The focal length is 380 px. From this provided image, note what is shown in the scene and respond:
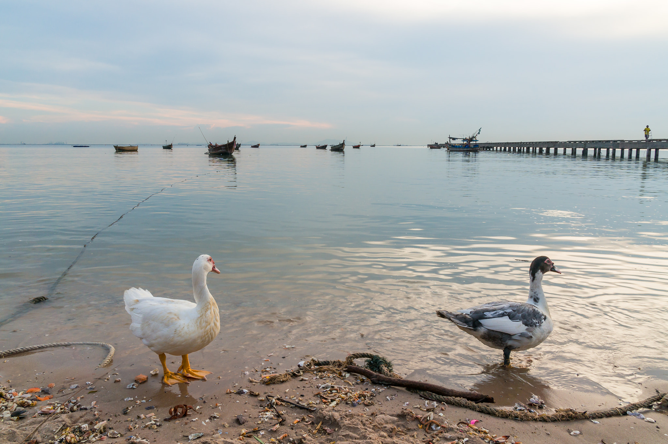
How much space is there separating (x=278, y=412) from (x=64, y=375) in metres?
2.61

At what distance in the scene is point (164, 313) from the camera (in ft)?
13.6

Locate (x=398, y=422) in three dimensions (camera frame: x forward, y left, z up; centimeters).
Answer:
(334, -57, -178)

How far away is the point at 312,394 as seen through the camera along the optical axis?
3.79 meters

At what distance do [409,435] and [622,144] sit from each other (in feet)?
216

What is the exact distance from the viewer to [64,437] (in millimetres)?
3068

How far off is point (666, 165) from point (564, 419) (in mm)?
52691

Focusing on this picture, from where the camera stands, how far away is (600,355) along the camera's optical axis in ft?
16.0

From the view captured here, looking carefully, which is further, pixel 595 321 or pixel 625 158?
pixel 625 158

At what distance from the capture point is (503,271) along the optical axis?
318 inches

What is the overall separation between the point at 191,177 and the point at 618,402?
3096 cm

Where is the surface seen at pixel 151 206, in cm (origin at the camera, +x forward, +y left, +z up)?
(1633, 790, 66)

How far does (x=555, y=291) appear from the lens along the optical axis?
704 centimetres

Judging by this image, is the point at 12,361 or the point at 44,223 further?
the point at 44,223

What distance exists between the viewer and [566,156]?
213ft

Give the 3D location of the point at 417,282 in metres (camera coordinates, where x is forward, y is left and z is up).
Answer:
(7.53, -1.67, -1.20)

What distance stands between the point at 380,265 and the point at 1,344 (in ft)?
21.7

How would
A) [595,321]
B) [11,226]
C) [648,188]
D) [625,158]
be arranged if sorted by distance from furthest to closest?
[625,158]
[648,188]
[11,226]
[595,321]

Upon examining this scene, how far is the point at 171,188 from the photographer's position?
75.3ft

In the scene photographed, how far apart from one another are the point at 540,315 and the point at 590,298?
2.77 meters

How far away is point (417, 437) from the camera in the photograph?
10.3 ft

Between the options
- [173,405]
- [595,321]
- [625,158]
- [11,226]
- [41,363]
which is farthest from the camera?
[625,158]
